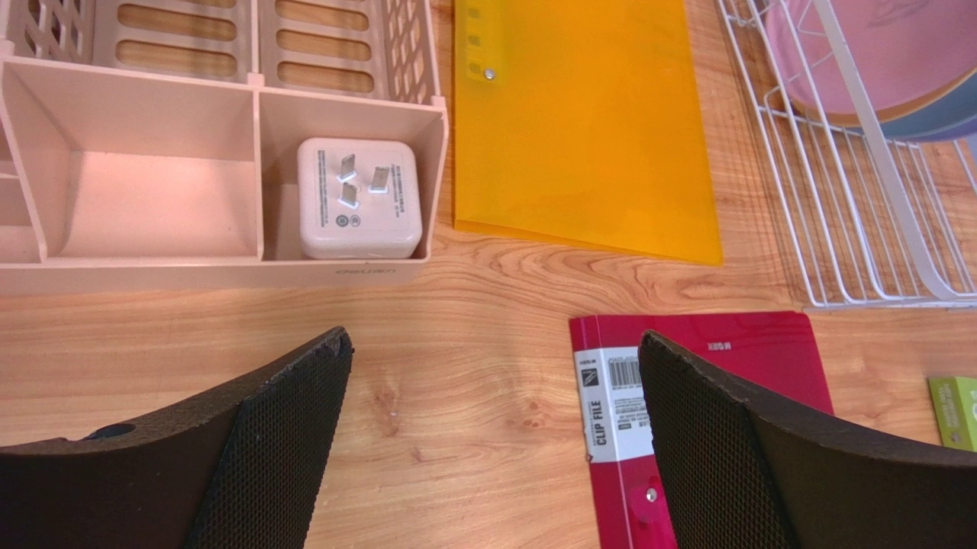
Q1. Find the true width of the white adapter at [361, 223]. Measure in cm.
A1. 5.5 cm

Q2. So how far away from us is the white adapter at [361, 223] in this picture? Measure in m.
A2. 0.233 m

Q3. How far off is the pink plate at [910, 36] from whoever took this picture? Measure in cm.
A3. 39.8 cm

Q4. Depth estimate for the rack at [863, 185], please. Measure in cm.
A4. 52.2 cm

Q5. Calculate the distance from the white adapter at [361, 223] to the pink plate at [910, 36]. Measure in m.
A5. 0.466 m

